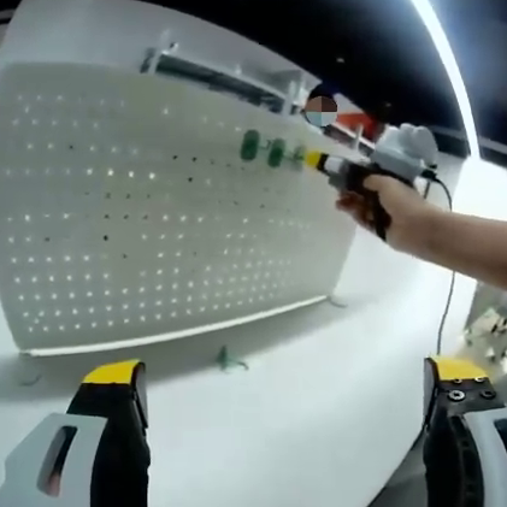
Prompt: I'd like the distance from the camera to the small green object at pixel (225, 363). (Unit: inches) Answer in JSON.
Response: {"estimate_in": 14.3}

